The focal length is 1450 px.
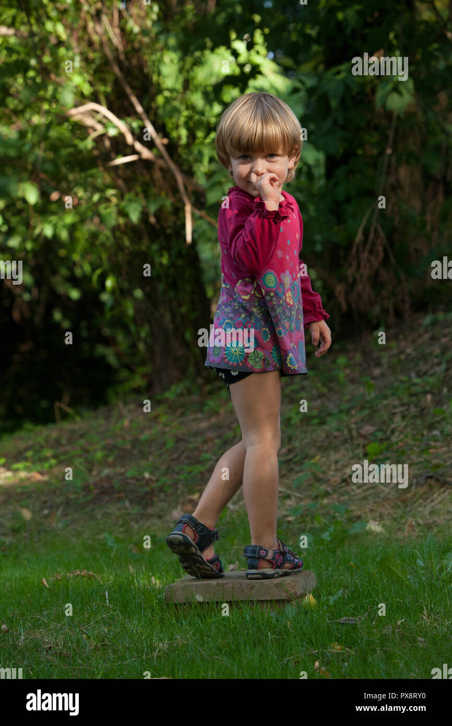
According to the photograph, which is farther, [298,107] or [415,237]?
[298,107]

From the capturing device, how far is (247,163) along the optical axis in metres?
5.08

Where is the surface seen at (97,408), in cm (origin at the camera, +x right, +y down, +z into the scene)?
(-189, 66, 2125)

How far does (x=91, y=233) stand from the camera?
15.5 meters

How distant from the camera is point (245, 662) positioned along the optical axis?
4.23 meters

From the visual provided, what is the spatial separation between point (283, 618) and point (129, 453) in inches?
309

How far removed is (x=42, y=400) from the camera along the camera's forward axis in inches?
850

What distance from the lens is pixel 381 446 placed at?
29.8 ft

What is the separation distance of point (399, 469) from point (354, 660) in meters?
4.65

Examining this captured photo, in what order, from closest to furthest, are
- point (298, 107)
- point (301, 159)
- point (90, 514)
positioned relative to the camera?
point (90, 514)
point (301, 159)
point (298, 107)

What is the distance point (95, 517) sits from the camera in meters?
10.2

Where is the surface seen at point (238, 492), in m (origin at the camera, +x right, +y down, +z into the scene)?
(0.09, 0.91, 10.16)

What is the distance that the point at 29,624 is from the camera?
5.34 metres

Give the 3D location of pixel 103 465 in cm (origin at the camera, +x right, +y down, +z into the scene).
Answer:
(-105, 88, 1237)

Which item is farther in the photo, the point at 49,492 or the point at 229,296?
the point at 49,492

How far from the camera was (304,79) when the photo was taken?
11867 millimetres

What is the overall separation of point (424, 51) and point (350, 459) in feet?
11.1

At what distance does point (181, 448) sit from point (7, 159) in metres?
3.33

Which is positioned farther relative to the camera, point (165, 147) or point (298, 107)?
point (298, 107)

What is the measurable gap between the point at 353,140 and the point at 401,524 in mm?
5336

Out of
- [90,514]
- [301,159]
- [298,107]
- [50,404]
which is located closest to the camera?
[90,514]

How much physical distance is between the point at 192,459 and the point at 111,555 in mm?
3274

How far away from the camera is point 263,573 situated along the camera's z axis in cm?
515
